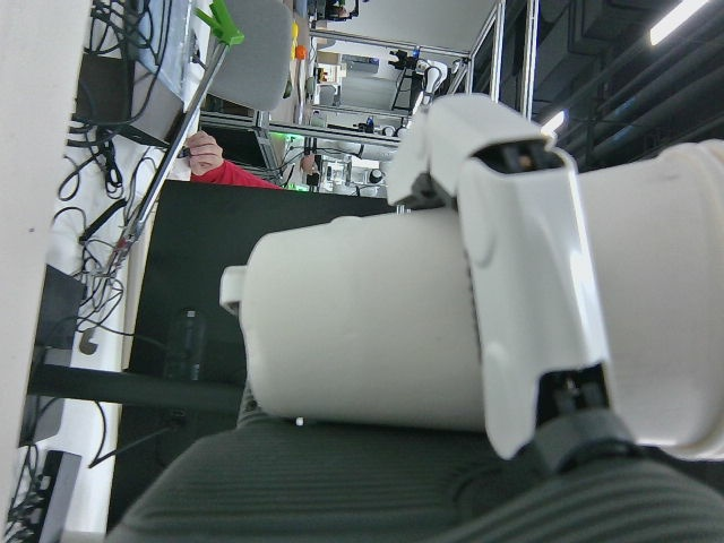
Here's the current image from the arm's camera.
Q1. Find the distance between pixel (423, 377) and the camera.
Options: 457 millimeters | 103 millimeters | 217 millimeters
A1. 103 millimeters

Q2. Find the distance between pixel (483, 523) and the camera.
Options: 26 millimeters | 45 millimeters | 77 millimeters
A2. 77 millimeters

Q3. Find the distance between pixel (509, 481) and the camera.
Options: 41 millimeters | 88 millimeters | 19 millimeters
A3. 88 millimeters

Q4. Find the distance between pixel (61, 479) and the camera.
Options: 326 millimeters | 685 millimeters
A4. 685 millimeters

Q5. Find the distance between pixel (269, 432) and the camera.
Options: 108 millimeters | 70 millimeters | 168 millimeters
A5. 108 millimeters

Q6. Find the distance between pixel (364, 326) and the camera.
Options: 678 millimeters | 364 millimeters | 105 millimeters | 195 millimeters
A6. 105 millimeters

